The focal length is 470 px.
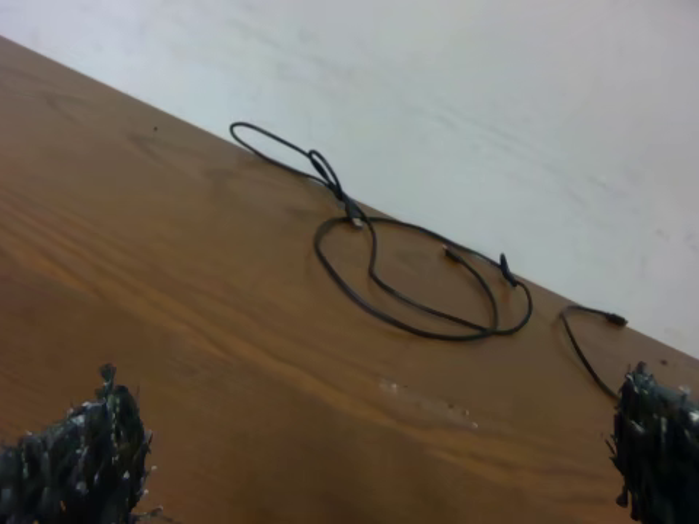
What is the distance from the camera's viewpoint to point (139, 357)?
309 millimetres

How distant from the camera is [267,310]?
0.393 m

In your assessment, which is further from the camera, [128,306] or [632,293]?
[632,293]

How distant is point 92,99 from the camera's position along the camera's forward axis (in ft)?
1.938

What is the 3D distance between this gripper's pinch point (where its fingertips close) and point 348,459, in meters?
0.228

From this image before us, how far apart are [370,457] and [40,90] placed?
55.8cm

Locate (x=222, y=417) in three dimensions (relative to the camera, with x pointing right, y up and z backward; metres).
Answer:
(-0.078, -0.096, -0.294)

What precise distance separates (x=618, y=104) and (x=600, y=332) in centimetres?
27.9

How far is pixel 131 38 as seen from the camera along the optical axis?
1.978ft

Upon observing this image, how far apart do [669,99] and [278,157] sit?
47.1 cm

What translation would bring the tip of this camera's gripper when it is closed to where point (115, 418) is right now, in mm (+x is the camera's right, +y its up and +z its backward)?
(-48, 5, 4)

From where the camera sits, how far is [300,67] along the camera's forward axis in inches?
22.68

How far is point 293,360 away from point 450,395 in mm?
136

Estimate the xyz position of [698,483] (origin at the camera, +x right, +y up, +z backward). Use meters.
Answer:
(0.050, -0.032, -0.065)

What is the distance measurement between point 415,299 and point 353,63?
292 mm

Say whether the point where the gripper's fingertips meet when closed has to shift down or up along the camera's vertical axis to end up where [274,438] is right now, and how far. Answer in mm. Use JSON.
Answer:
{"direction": "down", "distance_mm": 75}

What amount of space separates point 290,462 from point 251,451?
0.96 inches

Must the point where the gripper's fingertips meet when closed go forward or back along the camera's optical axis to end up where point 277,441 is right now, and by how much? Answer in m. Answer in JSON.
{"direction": "forward", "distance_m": 0.200}

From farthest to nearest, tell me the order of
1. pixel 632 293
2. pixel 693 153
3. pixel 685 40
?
pixel 632 293 → pixel 693 153 → pixel 685 40

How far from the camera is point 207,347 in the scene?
13.24 inches

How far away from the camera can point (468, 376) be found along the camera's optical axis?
42.1 cm

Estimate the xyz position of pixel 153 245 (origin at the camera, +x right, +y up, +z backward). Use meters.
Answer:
(-0.166, 0.014, -0.407)

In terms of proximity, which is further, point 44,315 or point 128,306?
point 128,306

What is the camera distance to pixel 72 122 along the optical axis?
52.7 cm

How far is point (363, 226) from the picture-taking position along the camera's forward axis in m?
0.582

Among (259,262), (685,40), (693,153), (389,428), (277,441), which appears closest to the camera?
(277,441)

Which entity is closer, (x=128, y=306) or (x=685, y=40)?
(x=128, y=306)
